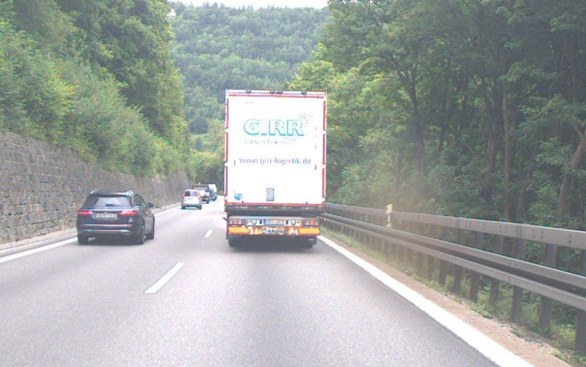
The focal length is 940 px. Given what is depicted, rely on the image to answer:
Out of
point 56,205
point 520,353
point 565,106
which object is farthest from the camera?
point 56,205

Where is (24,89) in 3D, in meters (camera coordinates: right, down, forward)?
(-8.67, -2.89, 30.50)

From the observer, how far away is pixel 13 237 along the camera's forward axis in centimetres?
2572

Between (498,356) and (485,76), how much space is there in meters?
26.9

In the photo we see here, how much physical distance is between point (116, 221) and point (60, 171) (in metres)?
10.8

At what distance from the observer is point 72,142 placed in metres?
39.0

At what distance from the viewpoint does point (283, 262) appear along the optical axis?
2041 centimetres

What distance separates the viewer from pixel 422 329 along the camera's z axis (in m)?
10.7

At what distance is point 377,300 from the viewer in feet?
43.8

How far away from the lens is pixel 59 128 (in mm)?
35598

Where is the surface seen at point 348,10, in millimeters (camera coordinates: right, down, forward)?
(2503, -7436, 42625)

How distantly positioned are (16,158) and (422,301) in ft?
60.4

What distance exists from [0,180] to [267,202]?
794 centimetres

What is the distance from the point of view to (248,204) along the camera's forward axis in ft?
75.5

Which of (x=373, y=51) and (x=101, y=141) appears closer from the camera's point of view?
(x=373, y=51)

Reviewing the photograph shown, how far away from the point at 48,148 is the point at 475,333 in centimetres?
2583

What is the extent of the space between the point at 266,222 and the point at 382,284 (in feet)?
26.2

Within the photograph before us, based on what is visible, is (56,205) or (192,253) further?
(56,205)

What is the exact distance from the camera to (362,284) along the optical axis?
1567 cm

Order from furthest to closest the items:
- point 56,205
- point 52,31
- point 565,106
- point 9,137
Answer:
point 52,31
point 56,205
point 9,137
point 565,106

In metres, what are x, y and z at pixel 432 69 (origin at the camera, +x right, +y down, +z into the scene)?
(6.41, -4.98, 43.30)

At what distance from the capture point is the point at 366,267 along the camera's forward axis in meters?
19.2
